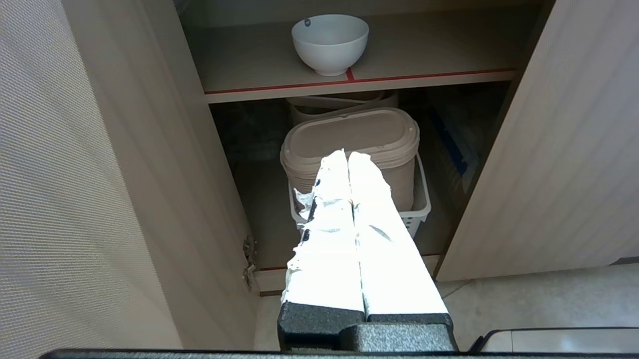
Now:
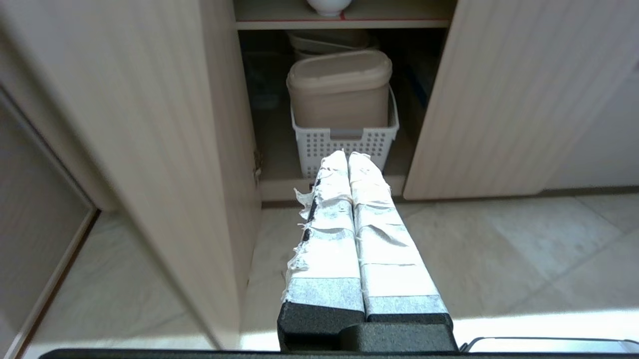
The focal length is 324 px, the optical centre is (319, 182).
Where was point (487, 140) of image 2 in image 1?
[550, 218]
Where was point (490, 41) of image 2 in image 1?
[569, 109]
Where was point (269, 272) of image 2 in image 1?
out of view
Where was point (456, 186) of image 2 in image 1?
[503, 265]
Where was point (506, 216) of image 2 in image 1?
[568, 294]
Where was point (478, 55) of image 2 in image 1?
[549, 127]
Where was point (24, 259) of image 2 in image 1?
out of view
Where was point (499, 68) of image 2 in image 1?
[577, 141]
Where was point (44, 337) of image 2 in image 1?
out of view
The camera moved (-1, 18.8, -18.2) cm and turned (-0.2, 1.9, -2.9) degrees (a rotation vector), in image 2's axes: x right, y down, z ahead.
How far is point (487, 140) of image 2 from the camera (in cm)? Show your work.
Same point in image 1: (550, 218)
Lens distortion: small
Without the rotation = (550, 218) rotated by (0.2, -1.9, 2.9) degrees = (532, 227)
Parallax in y = 227 − 140 = 87 px
Pixels from centre = 227 − 182 = 45 px
Depth = (focal length × move down − pixels from centre × move ahead) ÷ parallax = (324 × 18.8 − 45 × (-18.2)) ÷ 87 = (6091.2 − (-819)) ÷ 87 = 6910.2 ÷ 87 = 79.4 cm
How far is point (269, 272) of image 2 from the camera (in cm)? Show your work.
Same point in image 1: out of view, so can't triangulate
Estimated depth ≈ 81.3 cm
